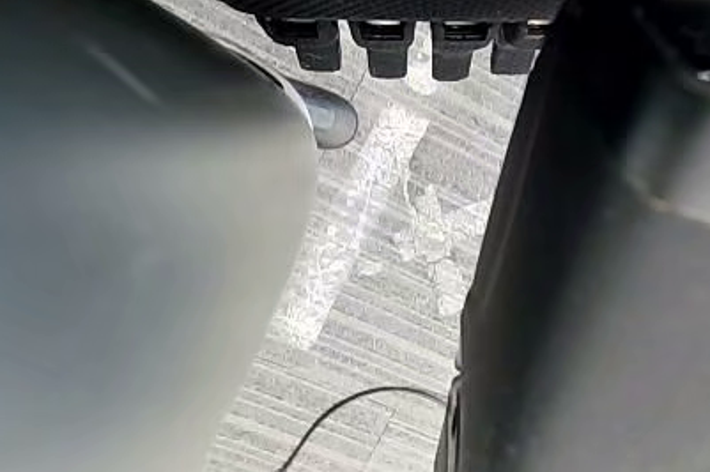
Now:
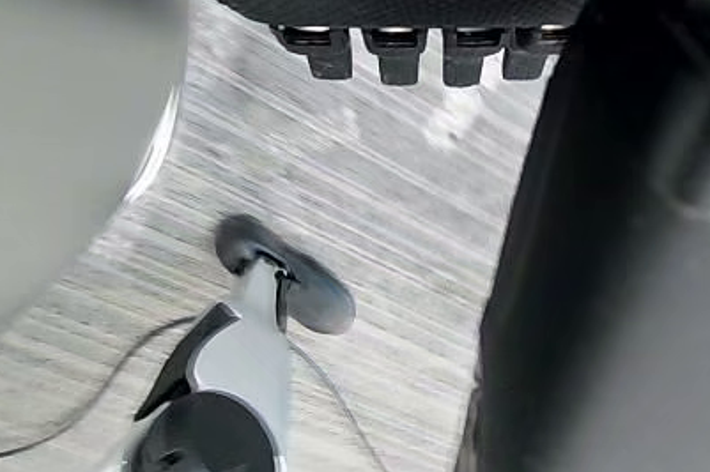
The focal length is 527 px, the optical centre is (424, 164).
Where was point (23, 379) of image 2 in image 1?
[225, 451]
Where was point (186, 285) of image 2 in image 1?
[365, 359]
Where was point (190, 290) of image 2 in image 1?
[368, 364]
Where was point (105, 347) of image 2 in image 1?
[295, 419]
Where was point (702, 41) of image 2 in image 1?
on the gripper
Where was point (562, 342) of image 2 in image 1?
on the gripper
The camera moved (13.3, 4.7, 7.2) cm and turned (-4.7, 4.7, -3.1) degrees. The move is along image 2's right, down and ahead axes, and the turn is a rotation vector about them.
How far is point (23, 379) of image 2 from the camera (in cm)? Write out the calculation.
Same point in image 1: (225, 451)
Lens distortion: small
Without the rotation = (225, 451) rotated by (4.7, -4.7, 3.1) degrees = (169, 394)
Shift in x = 169 − 23 = 146 px
Pixels from centre = 169 − 424 = -255 px
Depth = (focal length × move right − pixels from centre × move ahead) ÷ shift = (527 × 13.3 − (-255) × 7.2) ÷ 146 = (7009.1 − (-1836)) ÷ 146 = 8845.1 ÷ 146 = 60.6 cm
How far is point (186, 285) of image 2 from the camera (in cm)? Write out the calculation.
Same point in image 1: (365, 359)
Lens distortion: small
Without the rotation = (365, 359) rotated by (4.7, -4.7, 3.1) degrees = (314, 309)
Shift in x = 314 − 186 = 128 px
Pixels from centre = 314 − 424 = -110 px
Depth = (focal length × move right − pixels from centre × move ahead) ÷ shift = (527 × 13.3 − (-110) × 7.2) ÷ 128 = (7009.1 − (-792)) ÷ 128 = 7801.1 ÷ 128 = 60.9 cm
